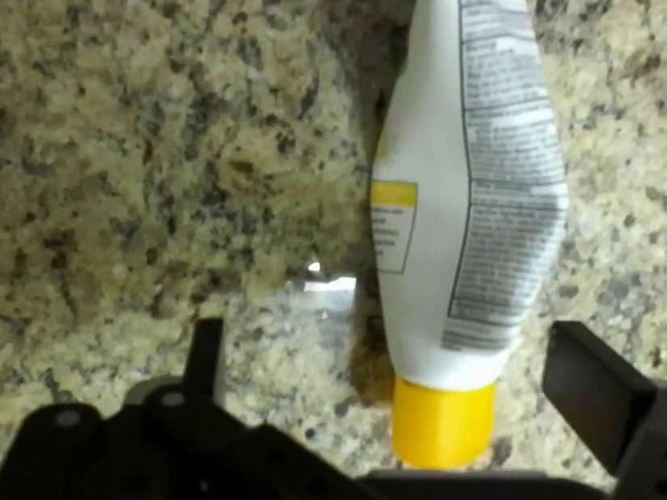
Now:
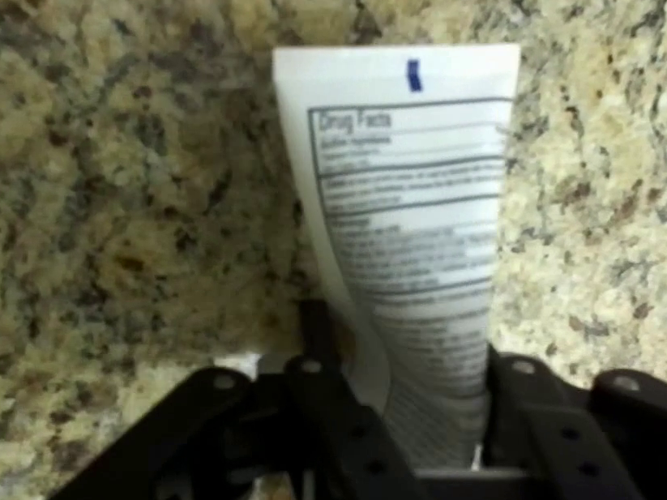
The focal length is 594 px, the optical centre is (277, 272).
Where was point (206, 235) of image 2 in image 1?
[302, 137]
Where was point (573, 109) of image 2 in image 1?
out of view
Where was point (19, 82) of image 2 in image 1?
[144, 21]
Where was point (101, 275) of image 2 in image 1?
[220, 177]
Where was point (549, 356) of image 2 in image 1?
[627, 227]
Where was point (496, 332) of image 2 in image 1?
[573, 206]
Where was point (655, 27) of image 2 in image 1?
out of view
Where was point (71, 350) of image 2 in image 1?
[202, 242]
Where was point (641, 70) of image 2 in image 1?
out of view
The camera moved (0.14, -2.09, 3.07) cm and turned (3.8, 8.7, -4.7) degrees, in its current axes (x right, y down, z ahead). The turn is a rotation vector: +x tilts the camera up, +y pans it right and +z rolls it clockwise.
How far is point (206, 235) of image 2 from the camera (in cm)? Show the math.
Match in image 1: (302, 137)
Lens distortion: small
With the camera's turn undone = (302, 137) rotated by (-3.8, -8.7, 4.7) degrees = (221, 176)
Disparity in y = 176 − 235 = -59 px
Pixels from centre = 176 − 272 = -96 px
Depth = (focal length × move down − pixels from centre × move ahead) / disparity = (594 × (-2.09) − (-96) × 3.07) / (-59) = (-1241.46 − (-294.72)) / (-59) = -946.74 / (-59) = 16.0 cm
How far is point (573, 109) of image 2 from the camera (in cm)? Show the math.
Match in image 1: out of view, so can't triangulate
Estimated depth ≈ 18.4 cm
